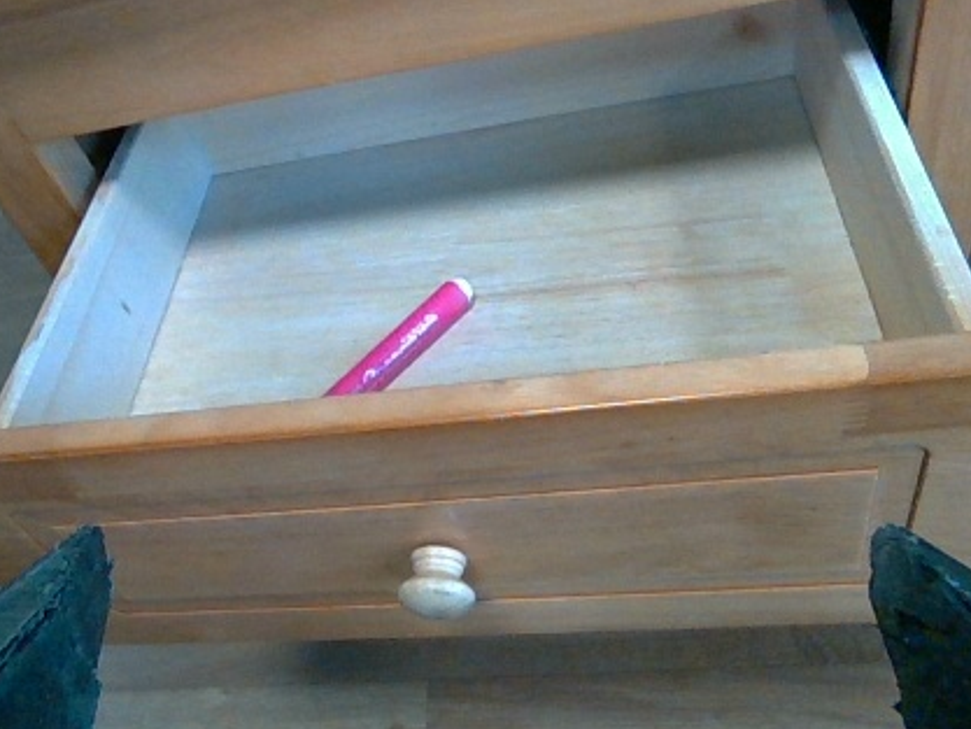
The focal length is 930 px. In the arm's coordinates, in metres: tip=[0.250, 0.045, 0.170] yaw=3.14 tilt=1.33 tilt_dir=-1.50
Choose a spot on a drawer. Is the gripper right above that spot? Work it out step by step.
Drawer: pixel (487, 436)
Where the gripper would land: below the picture
Offset right in the picture: about -0.016 m
Offset up in the picture: about 0.111 m
Picture right, in the arm's axes = (cos(yaw), sin(yaw)) = (cos(3.14), sin(3.14)) = (-1.000, 0.002)
Picture up, in the arm's axes = (-sin(yaw), cos(yaw)) = (-0.002, -1.000)
Move = offset right * picture right + offset up * picture up = -0.016 * (-1.000, 0.002) + 0.111 * (-0.002, -1.000) = (0.016, -0.111) m
Goal = tip + move = (0.250, 0.045) + (0.016, -0.111) = (0.266, -0.066) m
Distance to move = sqrt(0.016^2 + (-0.111)^2) = 0.112 m
Lined up (within 0.02 m)? 0.112 >= 0.02, so no
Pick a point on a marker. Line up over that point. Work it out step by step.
Marker: pixel (399, 338)
Where the gripper would land: below the picture
Offset right in the picture: about -0.066 m
Offset up in the picture: about 0.243 m
Picture right, in the arm's axes = (cos(yaw), sin(yaw)) = (cos(3.14), sin(3.14)) = (-1.000, 0.002)
Picture up, in the arm's axes = (-sin(yaw), cos(yaw)) = (-0.002, -1.000)
Move = offset right * picture right + offset up * picture up = -0.066 * (-1.000, 0.002) + 0.243 * (-0.002, -1.000) = (0.066, -0.243) m
Goal = tip + move = (0.250, 0.045) + (0.066, -0.243) = (0.316, -0.198) m
Distance to move = sqrt(0.066^2 + (-0.243)^2) = 0.252 m
Already lined up (within 0.02 m)? 0.252 >= 0.02, so no
